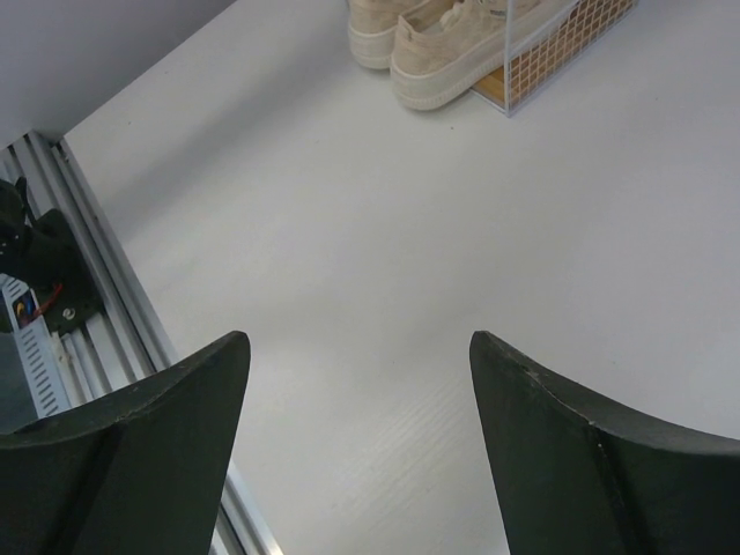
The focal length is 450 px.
Which has the larger depth value, pixel [90, 109] or pixel [711, 168]?
pixel [90, 109]
Not the pixel distance, the real one: how far is pixel [383, 511] from pixel [489, 303], in inches?
about 8.0 inches
Say the depth of pixel [332, 103]. Give it in inches.
about 22.7 inches
What depth would a depth sensor at the camera report for pixel [541, 169], in inches?
about 18.1 inches
How far does the camera sit from pixel [489, 303], in inches?
about 16.5 inches
23 inches — is pixel [394, 421] closer than that to the camera?
yes
Find the distance between pixel [383, 511] and the camera. Give it in inches.
about 14.7 inches
